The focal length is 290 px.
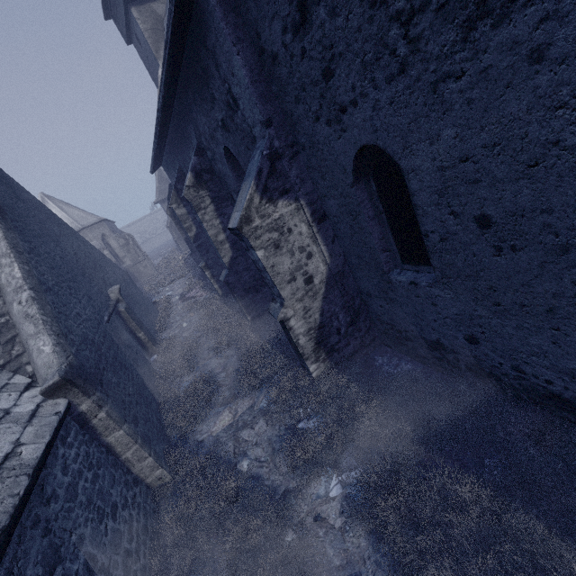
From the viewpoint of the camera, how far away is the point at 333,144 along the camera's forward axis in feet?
13.9

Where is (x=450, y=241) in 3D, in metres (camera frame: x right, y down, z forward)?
(1.99, -0.57, 3.52)

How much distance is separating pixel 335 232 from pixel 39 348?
5789 mm

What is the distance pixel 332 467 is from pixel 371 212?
419 cm

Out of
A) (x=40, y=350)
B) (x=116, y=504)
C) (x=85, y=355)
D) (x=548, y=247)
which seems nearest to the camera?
(x=548, y=247)

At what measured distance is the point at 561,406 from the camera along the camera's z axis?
3568 mm

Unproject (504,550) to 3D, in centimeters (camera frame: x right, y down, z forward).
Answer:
(208, 252, 277)

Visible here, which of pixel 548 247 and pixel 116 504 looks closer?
pixel 548 247

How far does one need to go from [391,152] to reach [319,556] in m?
5.22

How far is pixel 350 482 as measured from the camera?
4352 millimetres

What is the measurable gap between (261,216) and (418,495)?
4.59 m

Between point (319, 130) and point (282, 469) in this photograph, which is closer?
point (319, 130)

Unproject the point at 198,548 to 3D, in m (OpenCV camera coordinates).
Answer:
(-1.40, 4.06, 4.49)

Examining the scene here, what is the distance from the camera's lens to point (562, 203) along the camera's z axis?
2393 millimetres

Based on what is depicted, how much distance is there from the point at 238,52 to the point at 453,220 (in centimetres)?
400

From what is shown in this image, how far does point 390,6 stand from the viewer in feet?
8.55

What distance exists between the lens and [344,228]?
5.26 m

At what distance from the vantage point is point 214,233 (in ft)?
29.3

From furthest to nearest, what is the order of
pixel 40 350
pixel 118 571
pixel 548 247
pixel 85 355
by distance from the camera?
1. pixel 85 355
2. pixel 40 350
3. pixel 118 571
4. pixel 548 247

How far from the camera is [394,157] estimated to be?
137 inches

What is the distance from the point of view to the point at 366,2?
2.75 meters

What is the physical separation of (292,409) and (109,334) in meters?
5.98

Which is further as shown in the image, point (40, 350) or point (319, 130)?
point (40, 350)
